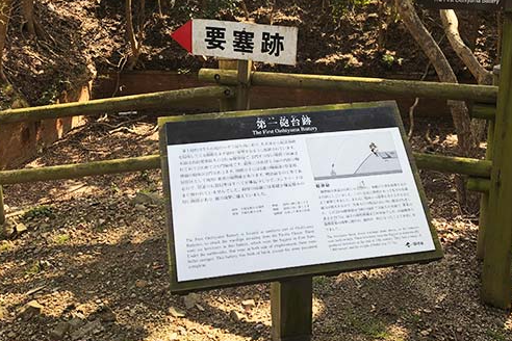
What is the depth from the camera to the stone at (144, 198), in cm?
504.3
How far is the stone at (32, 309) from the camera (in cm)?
316.4
